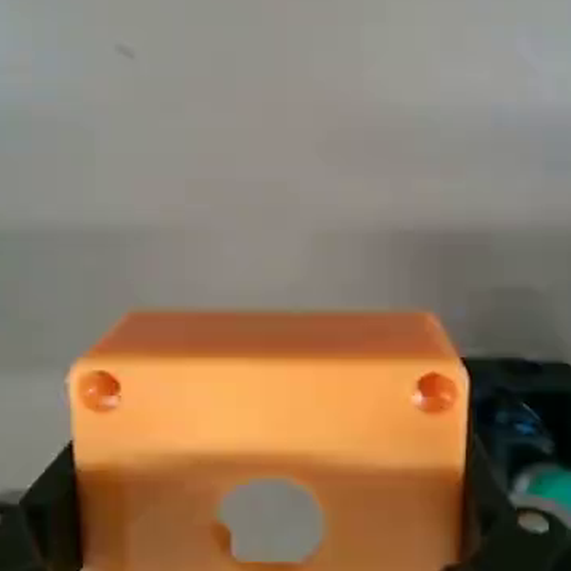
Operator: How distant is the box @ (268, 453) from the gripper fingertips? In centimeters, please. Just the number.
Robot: 4.0
